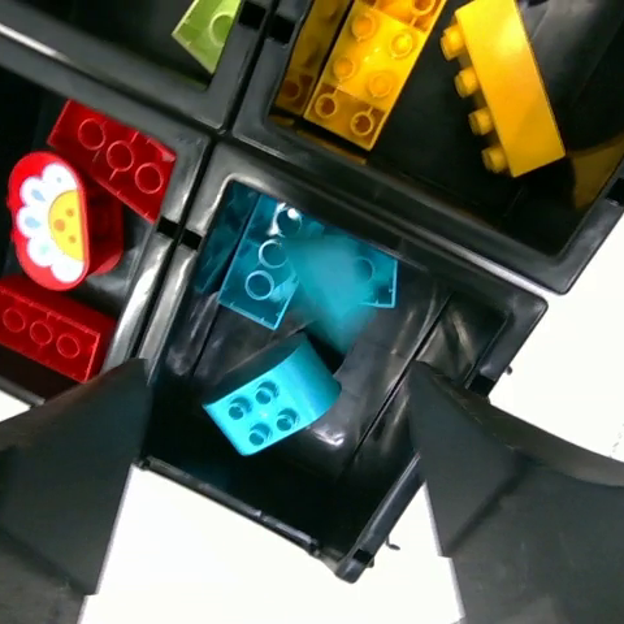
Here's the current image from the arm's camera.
Prompt: What distance separates the curved cyan brick near 269,397 from the camera? Give it in inches. Number only.
Response: 9.2

